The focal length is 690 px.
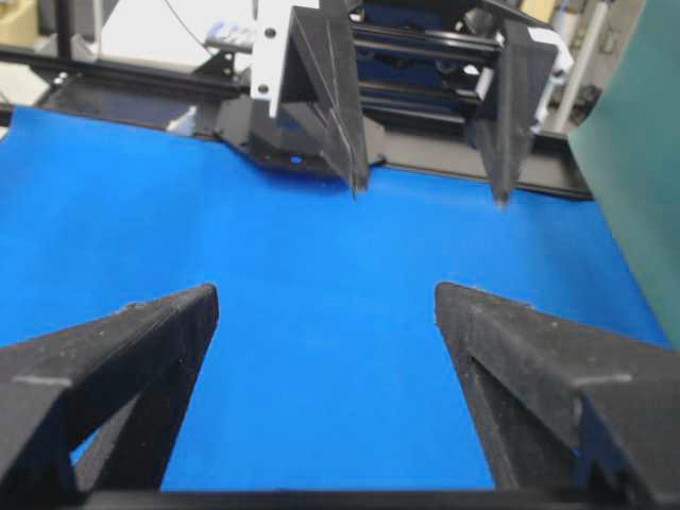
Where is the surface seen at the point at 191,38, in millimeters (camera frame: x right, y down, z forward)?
(-227, -355, 1093)

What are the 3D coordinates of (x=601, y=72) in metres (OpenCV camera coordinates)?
(0.848, -0.606, 2.193)

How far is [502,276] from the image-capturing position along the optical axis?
2.196 feet

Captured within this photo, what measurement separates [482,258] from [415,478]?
0.28 m

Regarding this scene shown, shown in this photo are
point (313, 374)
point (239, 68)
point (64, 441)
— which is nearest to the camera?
point (64, 441)

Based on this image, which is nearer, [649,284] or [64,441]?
[64,441]

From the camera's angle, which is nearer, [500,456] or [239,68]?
[500,456]

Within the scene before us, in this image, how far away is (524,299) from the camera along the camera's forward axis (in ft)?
2.13

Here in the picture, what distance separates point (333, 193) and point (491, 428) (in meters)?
0.62

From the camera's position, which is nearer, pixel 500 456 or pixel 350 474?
pixel 500 456

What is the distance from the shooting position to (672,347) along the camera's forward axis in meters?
0.62

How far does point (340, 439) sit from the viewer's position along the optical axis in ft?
1.60

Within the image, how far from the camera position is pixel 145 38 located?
1064 mm

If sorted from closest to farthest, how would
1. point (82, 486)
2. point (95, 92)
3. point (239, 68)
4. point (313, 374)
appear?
point (82, 486) < point (313, 374) < point (95, 92) < point (239, 68)

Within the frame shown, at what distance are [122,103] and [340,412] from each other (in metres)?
0.52

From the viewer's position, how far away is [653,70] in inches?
29.95

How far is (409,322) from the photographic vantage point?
59.7 centimetres

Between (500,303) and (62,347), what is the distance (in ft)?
0.25

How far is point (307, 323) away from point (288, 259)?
8.5 cm

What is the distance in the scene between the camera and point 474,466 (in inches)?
19.25

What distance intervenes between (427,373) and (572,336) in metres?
0.45

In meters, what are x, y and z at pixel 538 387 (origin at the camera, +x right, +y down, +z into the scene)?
(0.029, 0.018, 0.100)

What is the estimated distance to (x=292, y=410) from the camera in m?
0.50
